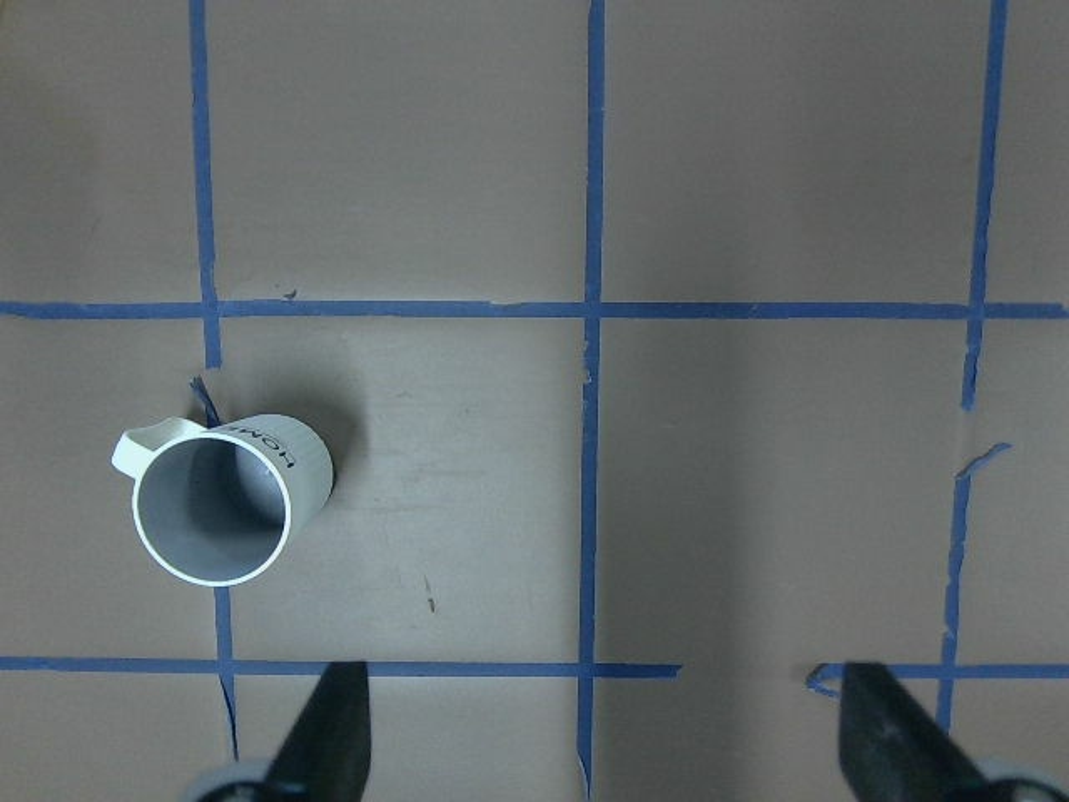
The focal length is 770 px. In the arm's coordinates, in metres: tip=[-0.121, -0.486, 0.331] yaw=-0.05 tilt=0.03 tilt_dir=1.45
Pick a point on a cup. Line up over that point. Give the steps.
Cup: at (217, 503)
Going straight down, the gripper lands at: (561, 451)
Gap right in the picture ≈ -0.215 m
Gap up in the picture ≈ -0.026 m
Picture right, in the arm's axes = (cos(yaw), sin(yaw)) = (cos(-0.05), sin(-0.05)) = (0.999, -0.050)
Picture up, in the arm's axes = (-sin(yaw), cos(yaw)) = (0.050, 0.999)
Move = gap right × picture right + gap up × picture up = -0.215 × (0.999, -0.050) + (-0.026) × (0.050, 0.999) = (-0.216, -0.015) m
Goal = tip + move = (-0.121, -0.486) + (-0.216, -0.015) = (-0.337, -0.501) m
Length of the move = √((-0.216)² + (-0.015)²) = 0.217 m
Lined up before moving (within 0.02 m)? 0.217 ≥ 0.02, so no
